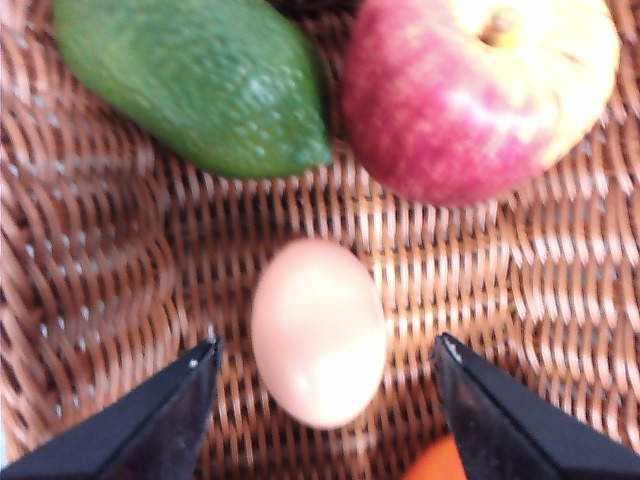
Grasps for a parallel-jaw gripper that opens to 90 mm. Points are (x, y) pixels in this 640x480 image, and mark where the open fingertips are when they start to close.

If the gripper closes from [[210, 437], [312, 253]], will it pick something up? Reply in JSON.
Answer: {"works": false, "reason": "finger_hits_object"}

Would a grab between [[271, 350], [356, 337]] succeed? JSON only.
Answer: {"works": false, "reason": "too_narrow"}

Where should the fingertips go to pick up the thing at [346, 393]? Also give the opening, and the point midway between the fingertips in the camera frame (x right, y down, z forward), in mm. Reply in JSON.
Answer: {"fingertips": [[220, 324], [401, 315]], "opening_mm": 64, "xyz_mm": [-7, 29, 161]}

